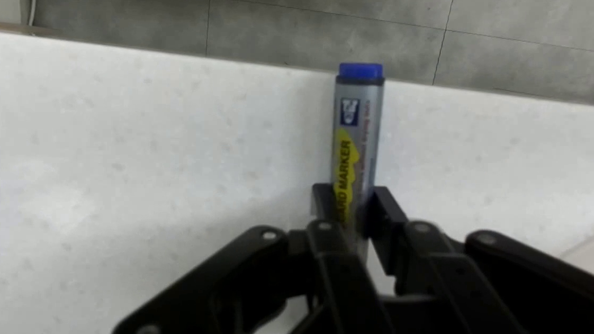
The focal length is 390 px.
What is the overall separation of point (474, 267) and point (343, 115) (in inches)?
2.87

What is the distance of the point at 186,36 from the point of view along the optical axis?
98.1cm

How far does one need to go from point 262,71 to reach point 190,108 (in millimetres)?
34

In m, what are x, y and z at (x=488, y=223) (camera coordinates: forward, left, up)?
(0.187, -0.091, -0.027)

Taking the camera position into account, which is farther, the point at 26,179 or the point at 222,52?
the point at 222,52

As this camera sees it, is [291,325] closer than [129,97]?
No

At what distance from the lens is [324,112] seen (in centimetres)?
16.5

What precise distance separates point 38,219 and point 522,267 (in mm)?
188

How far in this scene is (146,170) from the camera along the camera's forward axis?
167mm

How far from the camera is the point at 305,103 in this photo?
163 mm

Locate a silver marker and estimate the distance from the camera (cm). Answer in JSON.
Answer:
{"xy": [359, 136], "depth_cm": 15.1}

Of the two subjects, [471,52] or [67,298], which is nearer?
[67,298]

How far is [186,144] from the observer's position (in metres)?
0.165

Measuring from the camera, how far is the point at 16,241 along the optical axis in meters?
0.172

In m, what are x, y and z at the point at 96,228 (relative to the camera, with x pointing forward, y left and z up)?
(0.173, 0.091, -0.028)

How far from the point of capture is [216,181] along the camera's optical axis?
171mm

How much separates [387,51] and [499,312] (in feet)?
3.369

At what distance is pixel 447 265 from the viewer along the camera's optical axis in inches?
4.00
